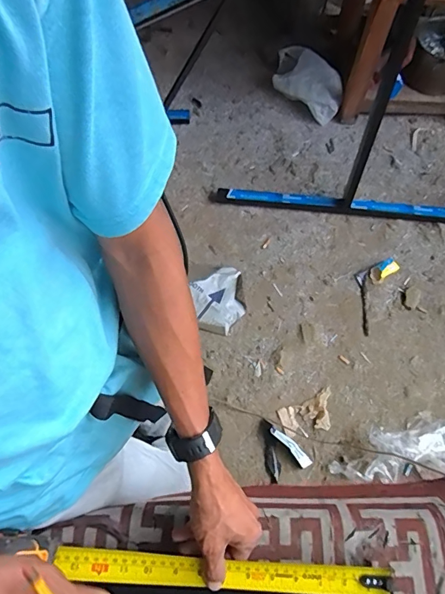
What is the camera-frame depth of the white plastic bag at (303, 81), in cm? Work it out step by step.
Edges: (278, 54), (340, 103)
Physical size across the view ~ 31.5 cm
Size in the image = sqrt((340 - 278)**2 + (103 - 54)**2) = 79 px
Focal length ~ 430 px
Depth = focal length * physical size / size in the image = 430 * 31.5 / 79 = 171.5 cm
